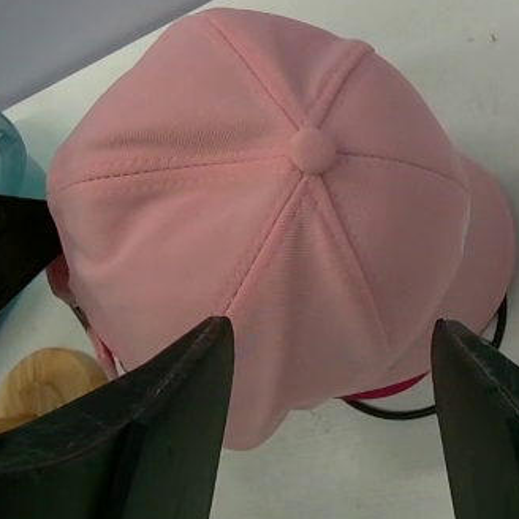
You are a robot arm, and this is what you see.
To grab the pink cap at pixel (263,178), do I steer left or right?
left
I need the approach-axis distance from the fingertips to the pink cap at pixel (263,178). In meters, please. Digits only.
0.063
